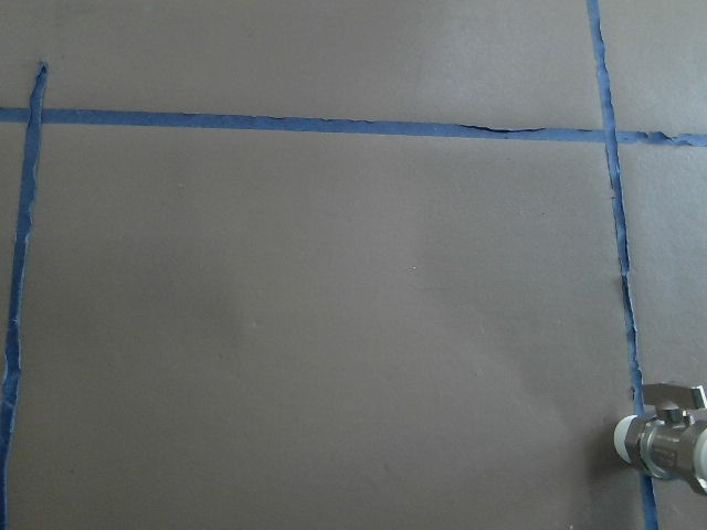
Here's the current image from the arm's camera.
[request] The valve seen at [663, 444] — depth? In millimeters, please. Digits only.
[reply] 297
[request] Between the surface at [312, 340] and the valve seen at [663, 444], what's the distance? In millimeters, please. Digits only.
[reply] 217
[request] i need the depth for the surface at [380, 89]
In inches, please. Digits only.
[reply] 14.3
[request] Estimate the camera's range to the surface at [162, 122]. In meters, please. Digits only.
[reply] 0.340
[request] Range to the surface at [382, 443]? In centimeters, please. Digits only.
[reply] 32.3
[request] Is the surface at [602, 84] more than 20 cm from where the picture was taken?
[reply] yes
